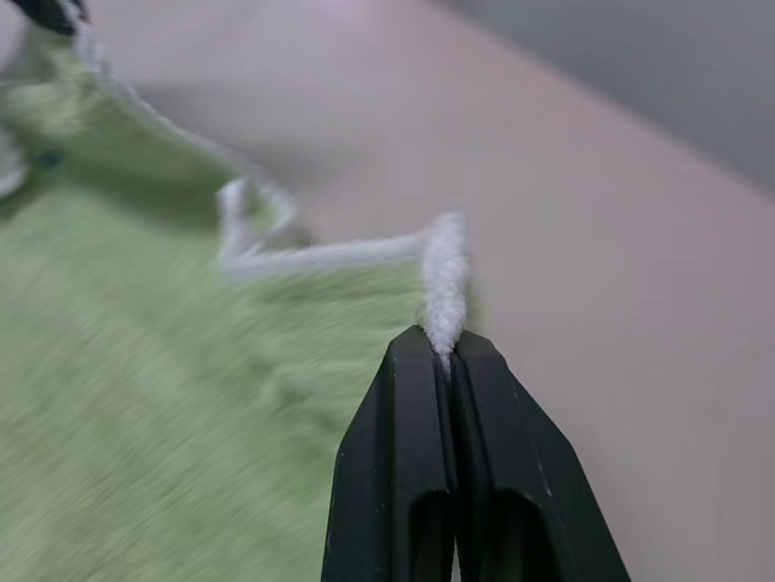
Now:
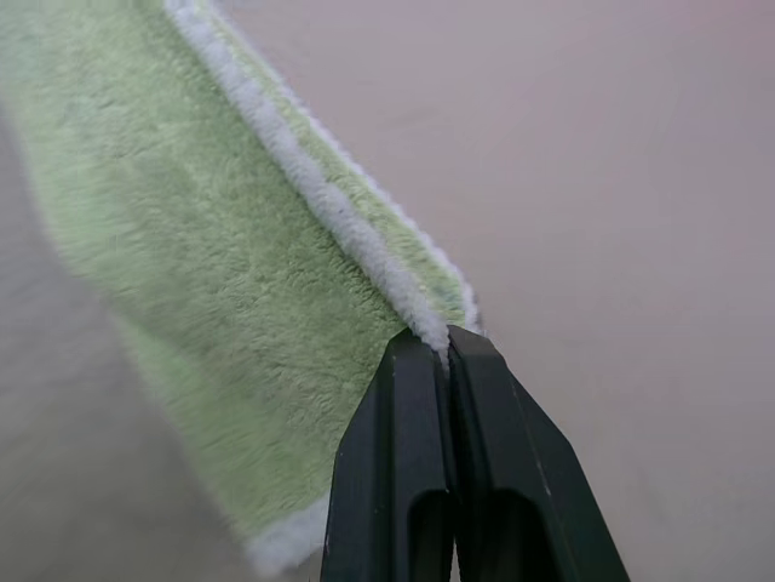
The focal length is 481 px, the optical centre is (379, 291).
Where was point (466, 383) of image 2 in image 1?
on the gripper
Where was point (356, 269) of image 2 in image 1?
moved
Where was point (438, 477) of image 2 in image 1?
on the gripper
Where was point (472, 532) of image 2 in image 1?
on the gripper
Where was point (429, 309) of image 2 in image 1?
moved
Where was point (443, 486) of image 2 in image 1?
on the gripper
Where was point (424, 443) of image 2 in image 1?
on the gripper
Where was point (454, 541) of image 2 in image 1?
on the gripper
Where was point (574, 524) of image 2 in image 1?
on the gripper
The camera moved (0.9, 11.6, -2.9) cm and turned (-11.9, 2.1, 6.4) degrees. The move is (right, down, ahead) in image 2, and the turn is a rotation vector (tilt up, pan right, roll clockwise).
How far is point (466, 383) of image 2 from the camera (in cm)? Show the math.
In image 1: it moves with the camera, so can't triangulate
Depth: about 7.3 cm
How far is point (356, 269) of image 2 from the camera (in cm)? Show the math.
In image 1: it moved, so can't triangulate
Depth: about 9.9 cm
